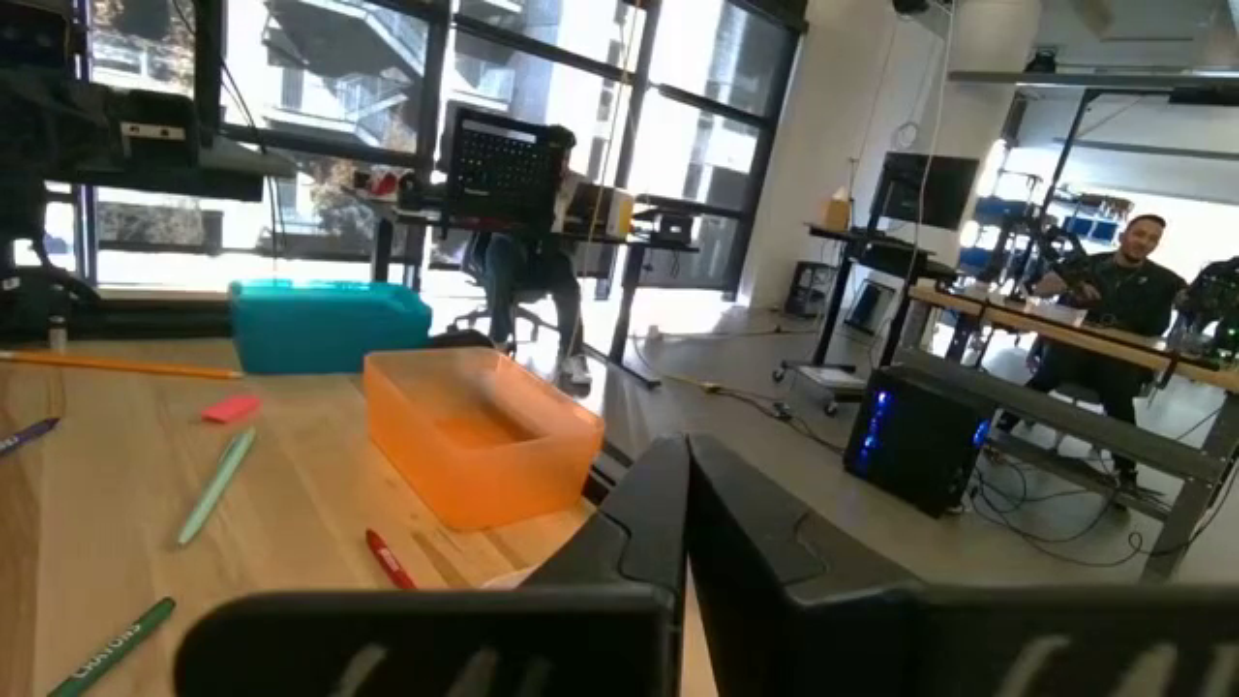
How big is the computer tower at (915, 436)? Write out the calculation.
Physical span ≈ 52.3 cm
Opposite edges: (890, 493), (940, 383)
Span in the image = √((940 − 890)² + (493 − 383)²) = 121 px
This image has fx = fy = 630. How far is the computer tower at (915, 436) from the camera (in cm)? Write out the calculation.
Distance = focal length × physical span / span in the image = 630 × 52.3 / 121 = 272.3 cm
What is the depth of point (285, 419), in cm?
52.5
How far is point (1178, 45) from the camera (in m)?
4.261
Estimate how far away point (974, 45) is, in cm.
459.2
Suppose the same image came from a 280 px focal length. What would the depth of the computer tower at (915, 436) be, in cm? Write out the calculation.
Distance = focal length × physical span / span in the image = 280 × 52.3 / 121 = 121.0 cm
